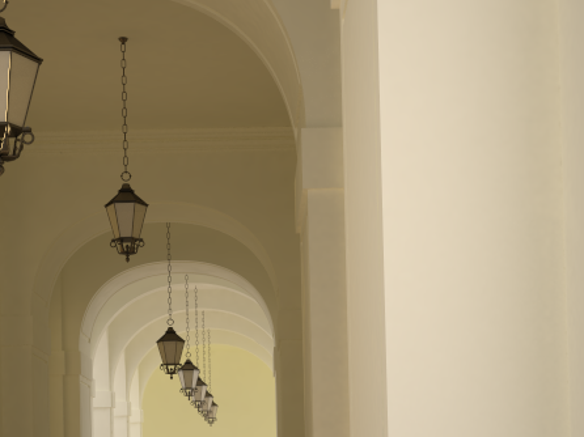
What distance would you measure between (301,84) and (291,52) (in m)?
0.35

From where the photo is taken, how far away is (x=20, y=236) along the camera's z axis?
1673 centimetres

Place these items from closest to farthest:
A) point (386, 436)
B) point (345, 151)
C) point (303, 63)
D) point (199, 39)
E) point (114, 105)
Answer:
point (386, 436)
point (345, 151)
point (303, 63)
point (199, 39)
point (114, 105)

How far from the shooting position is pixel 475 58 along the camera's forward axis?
369 cm

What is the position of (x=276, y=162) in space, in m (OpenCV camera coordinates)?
(-0.22, -0.77, 17.08)

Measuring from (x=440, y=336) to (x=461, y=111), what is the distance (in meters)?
0.69

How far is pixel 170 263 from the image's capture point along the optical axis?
21.6 metres

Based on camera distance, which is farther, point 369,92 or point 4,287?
point 4,287

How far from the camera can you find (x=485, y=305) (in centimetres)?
352

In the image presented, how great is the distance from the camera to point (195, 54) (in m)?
14.2

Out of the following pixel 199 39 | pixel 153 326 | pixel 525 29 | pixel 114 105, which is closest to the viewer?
pixel 525 29

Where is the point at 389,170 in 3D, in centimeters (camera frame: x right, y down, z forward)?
(30, -14, 360)

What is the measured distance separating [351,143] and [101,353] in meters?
25.8

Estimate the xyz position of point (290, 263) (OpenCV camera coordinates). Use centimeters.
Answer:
(-3, 65, 1675)

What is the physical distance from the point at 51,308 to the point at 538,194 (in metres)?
18.1

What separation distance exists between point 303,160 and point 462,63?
4575 mm

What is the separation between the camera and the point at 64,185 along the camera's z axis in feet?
55.5

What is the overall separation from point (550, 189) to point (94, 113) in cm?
1309

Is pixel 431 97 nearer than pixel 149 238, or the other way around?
pixel 431 97

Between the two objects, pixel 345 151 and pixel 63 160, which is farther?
pixel 63 160

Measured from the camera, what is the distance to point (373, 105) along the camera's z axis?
150 inches

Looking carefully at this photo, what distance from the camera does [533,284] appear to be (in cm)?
353

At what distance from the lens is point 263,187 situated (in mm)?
16990
